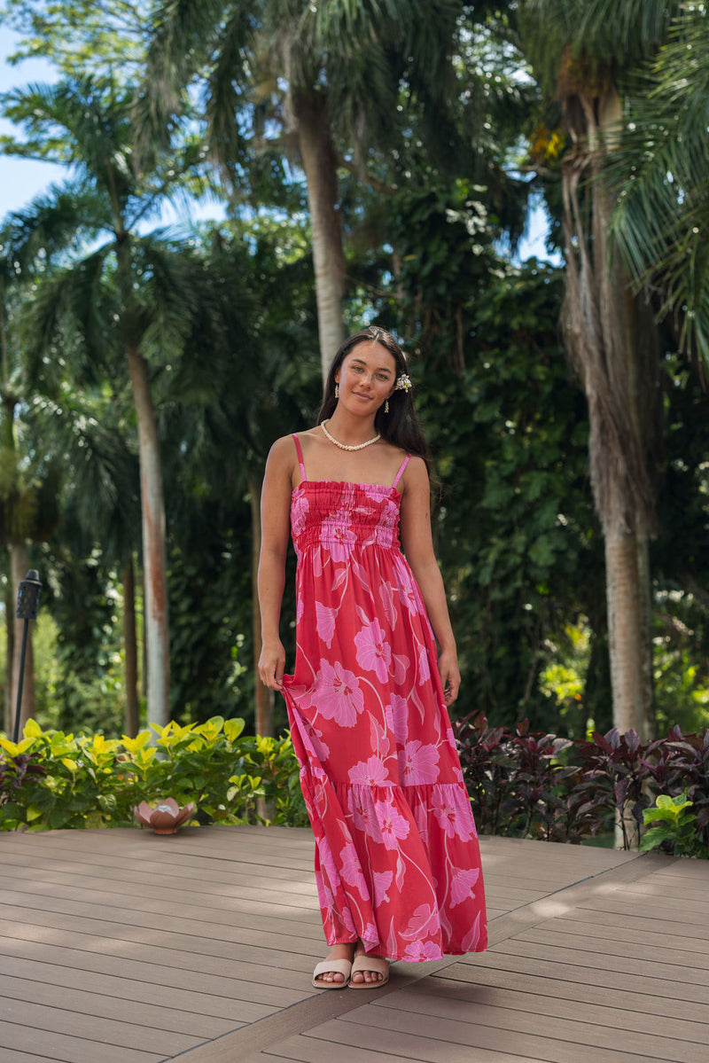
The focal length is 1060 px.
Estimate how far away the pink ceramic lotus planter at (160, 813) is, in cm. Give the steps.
Opposite edges: (135, 816), (194, 807)
True span ~ 25.3 cm
Span in pixels = sqrt((194 - 135)**2 + (816 - 807)**2) = 60 px
Distance = focal length * true span / span in pixels = 1060 * 25.3 / 60 = 447.0 cm
